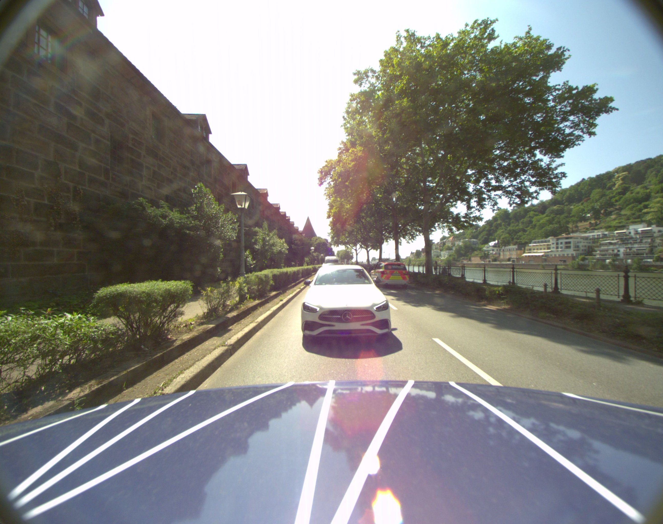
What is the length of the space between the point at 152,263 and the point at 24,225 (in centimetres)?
293

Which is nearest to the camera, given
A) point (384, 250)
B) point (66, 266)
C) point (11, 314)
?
point (11, 314)

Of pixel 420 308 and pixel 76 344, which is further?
pixel 420 308

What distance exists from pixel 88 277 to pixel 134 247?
151 centimetres

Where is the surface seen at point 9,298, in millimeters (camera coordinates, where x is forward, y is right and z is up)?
(5559, -7724, -815)

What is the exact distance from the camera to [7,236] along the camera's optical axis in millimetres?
5561

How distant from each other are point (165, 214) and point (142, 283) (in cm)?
307

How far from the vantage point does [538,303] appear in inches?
265

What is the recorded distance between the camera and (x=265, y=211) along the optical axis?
27.3m

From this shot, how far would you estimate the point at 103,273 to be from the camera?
7.69m

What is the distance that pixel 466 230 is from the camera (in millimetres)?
28536

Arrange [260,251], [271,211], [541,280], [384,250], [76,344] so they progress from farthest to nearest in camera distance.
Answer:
[384,250] > [271,211] > [260,251] > [541,280] > [76,344]

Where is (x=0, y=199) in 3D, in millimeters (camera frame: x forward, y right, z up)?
(5452, -7775, 1515)

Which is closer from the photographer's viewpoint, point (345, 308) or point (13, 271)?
point (345, 308)

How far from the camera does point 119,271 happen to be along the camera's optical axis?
7729 mm

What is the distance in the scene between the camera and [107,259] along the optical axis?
758 cm

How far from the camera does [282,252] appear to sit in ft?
86.5

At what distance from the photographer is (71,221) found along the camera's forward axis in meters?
6.87

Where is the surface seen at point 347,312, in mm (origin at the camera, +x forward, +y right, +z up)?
(4271, 268, -881)

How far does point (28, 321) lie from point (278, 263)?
67.2 feet

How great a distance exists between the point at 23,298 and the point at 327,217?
37.7 m

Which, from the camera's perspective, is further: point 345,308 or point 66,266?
point 66,266

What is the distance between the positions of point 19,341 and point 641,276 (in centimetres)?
1412
